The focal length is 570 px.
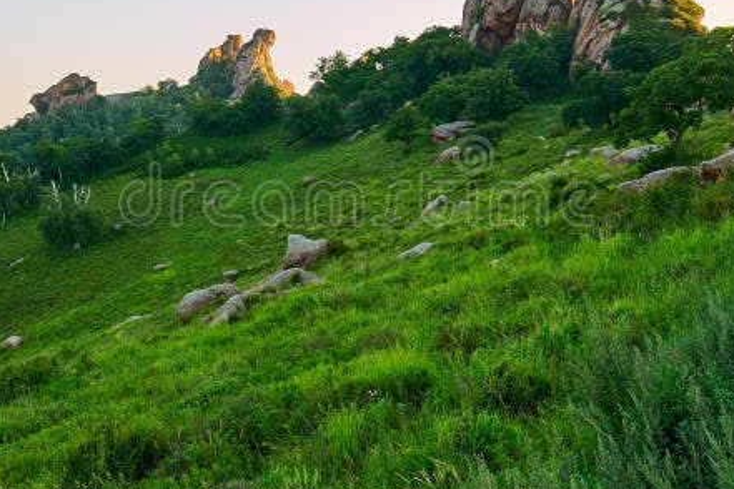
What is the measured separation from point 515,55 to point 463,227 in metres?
57.4

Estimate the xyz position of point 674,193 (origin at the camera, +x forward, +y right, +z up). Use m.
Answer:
(13.75, 7.55, 1.29)

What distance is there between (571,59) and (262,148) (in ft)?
144

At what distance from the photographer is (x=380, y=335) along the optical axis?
1005 cm

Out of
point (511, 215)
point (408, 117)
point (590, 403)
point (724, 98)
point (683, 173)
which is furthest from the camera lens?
point (408, 117)

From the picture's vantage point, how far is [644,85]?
27658 mm

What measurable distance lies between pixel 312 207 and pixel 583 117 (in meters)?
23.2

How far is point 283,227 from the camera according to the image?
3873 centimetres

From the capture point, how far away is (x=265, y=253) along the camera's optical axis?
32.8 meters

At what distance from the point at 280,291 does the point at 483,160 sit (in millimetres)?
31843

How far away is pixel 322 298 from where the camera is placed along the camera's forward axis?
13.8 m

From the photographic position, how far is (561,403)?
6.12m

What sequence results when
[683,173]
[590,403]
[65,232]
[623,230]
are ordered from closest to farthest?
[590,403]
[623,230]
[683,173]
[65,232]

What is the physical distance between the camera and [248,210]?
161 feet

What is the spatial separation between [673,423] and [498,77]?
6226 cm

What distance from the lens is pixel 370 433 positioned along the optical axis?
6.59 m

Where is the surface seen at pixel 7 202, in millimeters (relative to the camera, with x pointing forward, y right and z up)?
(67189, -42633, 5304)

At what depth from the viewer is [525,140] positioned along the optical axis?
48.9m

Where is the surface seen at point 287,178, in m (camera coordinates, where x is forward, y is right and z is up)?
(58.68, -8.30, 7.08)

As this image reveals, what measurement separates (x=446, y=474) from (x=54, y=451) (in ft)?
19.2

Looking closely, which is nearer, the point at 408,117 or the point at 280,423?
the point at 280,423

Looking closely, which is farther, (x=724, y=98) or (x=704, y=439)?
(x=724, y=98)
